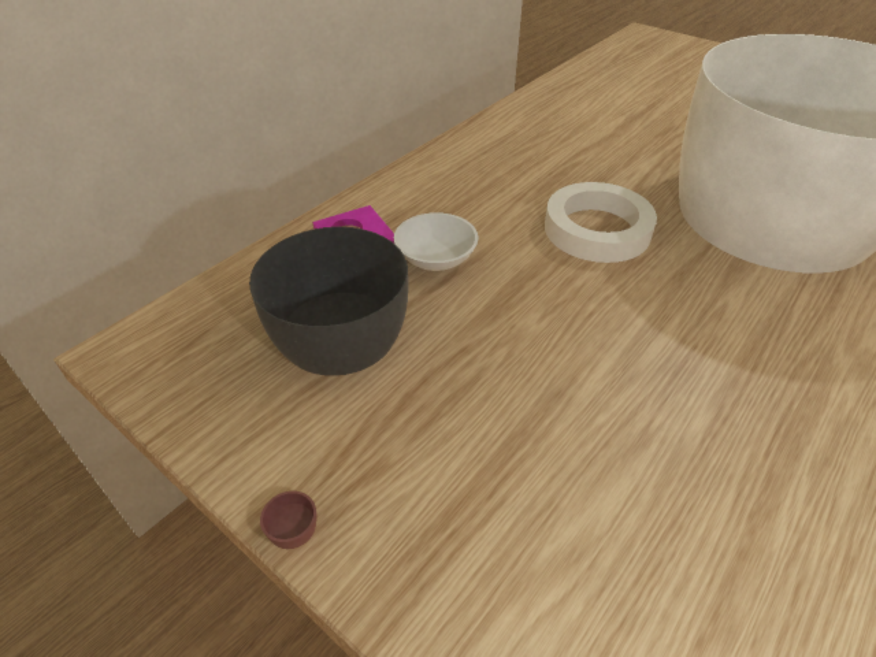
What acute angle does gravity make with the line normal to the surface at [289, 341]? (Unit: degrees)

85 degrees

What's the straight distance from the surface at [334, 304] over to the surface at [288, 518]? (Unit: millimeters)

211 mm

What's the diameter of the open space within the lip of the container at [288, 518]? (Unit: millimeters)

32 mm

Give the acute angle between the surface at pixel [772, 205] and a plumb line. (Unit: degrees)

6 degrees

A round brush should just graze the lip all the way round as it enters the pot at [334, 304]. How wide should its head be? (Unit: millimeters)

122 mm

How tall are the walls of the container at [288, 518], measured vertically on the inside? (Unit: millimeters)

11 mm

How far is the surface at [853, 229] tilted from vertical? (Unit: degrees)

8 degrees

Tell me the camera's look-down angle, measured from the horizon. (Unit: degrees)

45 degrees

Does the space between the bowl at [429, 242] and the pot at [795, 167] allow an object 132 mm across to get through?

yep

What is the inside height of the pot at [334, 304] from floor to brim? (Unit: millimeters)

65 mm

